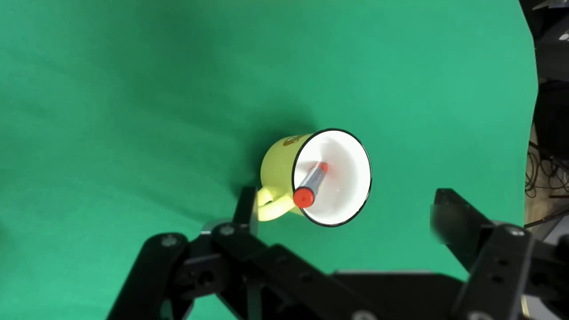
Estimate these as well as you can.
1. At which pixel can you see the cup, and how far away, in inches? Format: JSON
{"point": [278, 166], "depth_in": 12.8}
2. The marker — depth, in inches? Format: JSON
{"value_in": 12.0}
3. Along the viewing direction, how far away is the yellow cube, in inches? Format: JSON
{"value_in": null}
